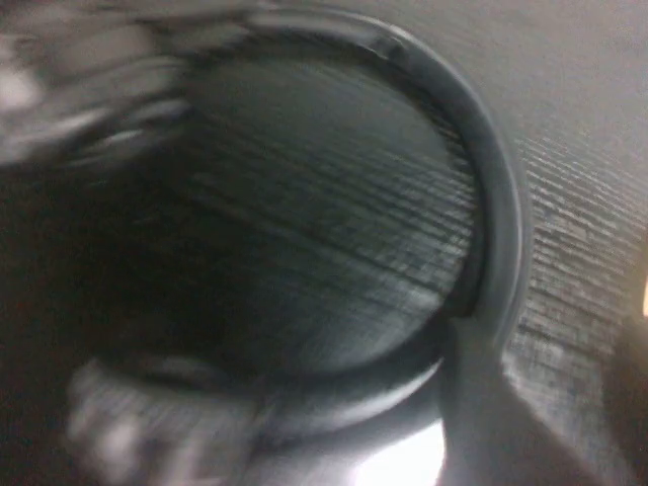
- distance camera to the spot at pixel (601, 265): 29 cm
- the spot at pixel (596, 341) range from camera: 29 cm
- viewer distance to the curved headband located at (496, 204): 27 cm
